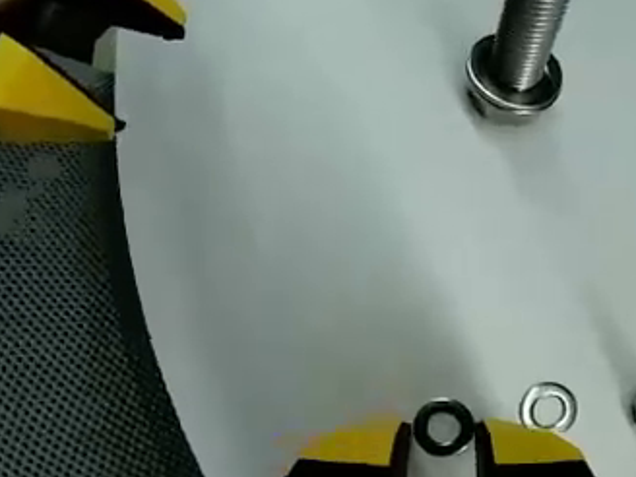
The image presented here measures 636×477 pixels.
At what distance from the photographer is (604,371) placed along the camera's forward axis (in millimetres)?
107

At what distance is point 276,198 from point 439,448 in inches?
4.13

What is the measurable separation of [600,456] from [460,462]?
50 mm

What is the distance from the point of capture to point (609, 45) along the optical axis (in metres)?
0.14

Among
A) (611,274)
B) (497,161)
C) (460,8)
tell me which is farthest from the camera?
(460,8)

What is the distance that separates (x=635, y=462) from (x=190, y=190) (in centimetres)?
20.0

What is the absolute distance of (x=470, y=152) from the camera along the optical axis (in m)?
0.14

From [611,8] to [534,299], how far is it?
0.16 metres

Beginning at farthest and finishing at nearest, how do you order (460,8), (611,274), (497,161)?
(460,8), (497,161), (611,274)

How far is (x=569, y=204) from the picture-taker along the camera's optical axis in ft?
0.41

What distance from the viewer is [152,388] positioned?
167 millimetres

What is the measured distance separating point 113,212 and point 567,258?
0.20 meters

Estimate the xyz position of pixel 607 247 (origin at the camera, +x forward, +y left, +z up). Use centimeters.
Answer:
(11.8, -10.1, -0.3)

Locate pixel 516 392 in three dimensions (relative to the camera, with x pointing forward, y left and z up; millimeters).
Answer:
(114, -62, -51)

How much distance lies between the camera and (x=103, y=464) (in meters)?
0.13

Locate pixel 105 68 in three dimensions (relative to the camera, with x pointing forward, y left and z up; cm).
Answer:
(21.6, 13.9, 10.2)

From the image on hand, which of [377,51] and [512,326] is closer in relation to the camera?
[512,326]

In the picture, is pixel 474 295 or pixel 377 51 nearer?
pixel 474 295

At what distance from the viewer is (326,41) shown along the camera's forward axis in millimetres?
171

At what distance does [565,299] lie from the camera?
117 mm

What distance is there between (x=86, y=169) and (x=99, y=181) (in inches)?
0.42

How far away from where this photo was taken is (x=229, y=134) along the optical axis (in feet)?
0.55
